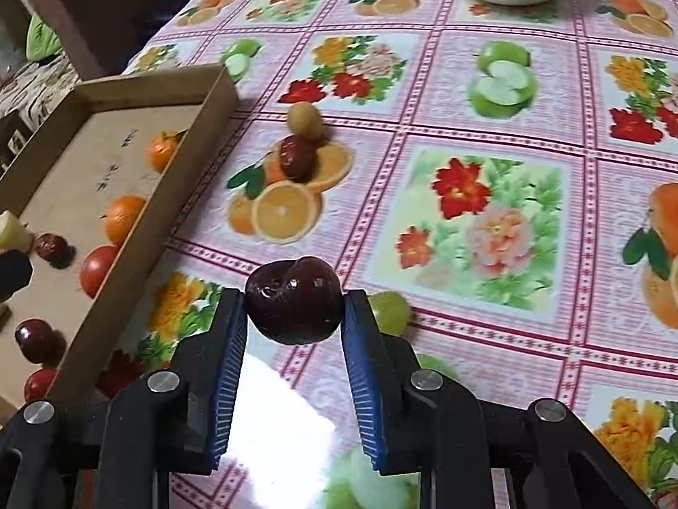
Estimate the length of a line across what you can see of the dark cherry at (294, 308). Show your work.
Real size ≈ 2.5 cm
Opposite edges: (288, 260), (300, 344)
Apparent size = √((300 − 288)² + (344 − 260)²) = 85 px
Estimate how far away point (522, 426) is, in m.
0.062
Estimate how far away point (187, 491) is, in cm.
15.7
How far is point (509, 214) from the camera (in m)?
0.201
